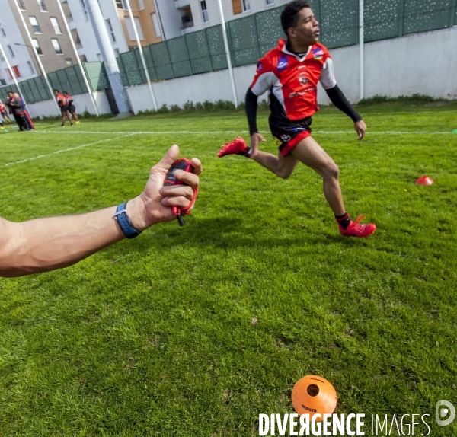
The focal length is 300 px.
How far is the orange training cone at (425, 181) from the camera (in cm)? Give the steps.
Edges: (415, 179), (433, 183)
Actual span ~ 27.0 cm
Apparent span = sqrt((433 - 415)**2 + (183 - 179)**2) = 18 px
Distance = focal length * actual span / apparent span = 300 * 27.0 / 18 = 450.0 cm
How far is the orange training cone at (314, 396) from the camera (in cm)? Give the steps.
Edges: (291, 396), (337, 396)
Actual span ~ 28.3 cm
Apparent span = 337 - 291 = 46 px
Distance = focal length * actual span / apparent span = 300 * 28.3 / 46 = 184.6 cm
